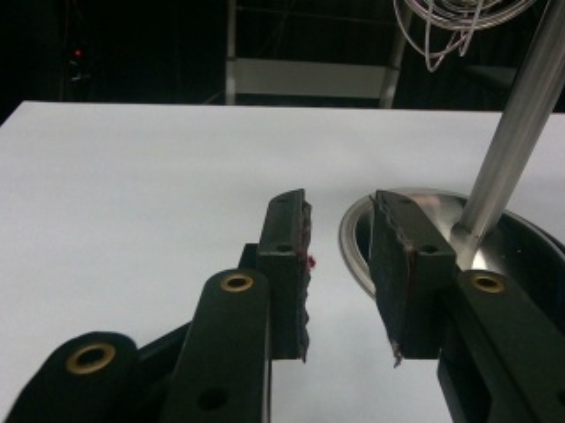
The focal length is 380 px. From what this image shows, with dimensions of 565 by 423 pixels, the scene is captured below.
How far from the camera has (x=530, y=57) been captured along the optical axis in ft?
0.53

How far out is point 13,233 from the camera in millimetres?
207

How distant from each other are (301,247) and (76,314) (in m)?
0.13

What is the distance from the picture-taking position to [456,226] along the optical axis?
0.22m

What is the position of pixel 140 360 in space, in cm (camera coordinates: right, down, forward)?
(-2.1, 2.2, 5.8)

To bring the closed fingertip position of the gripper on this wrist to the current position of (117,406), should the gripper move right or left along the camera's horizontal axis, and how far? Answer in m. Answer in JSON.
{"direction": "left", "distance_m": 0.037}

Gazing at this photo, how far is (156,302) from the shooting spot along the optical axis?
0.578 feet

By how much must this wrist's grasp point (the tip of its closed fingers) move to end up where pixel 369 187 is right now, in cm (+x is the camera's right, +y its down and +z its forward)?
(5.0, -2.0, 17.4)

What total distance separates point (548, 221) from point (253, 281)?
278 mm

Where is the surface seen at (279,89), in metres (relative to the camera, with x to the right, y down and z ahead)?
(-0.009, -0.526, 1.646)

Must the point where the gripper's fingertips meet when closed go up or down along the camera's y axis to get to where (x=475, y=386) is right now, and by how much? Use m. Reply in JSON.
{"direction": "down", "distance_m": 0.028}

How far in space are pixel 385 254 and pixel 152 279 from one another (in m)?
0.13

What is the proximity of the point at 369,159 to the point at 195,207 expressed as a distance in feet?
0.52

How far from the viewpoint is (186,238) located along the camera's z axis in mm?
216

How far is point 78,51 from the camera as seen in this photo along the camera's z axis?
1744 millimetres

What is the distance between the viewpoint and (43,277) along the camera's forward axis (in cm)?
18.3

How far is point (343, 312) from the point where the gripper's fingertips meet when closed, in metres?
0.08

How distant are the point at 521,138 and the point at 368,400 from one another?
13.7 centimetres

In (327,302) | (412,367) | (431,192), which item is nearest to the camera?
(412,367)

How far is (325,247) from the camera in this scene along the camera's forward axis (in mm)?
220

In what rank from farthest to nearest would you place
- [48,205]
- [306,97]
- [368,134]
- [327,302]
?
[306,97] > [368,134] > [48,205] > [327,302]

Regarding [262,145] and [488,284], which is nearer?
[488,284]

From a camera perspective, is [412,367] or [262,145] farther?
[262,145]

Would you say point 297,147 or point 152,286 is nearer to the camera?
point 152,286

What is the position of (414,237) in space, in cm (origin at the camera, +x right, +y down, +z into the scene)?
(2.8, 0.5, 7.9)

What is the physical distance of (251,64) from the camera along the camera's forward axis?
1.56m

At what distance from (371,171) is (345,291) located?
141 mm
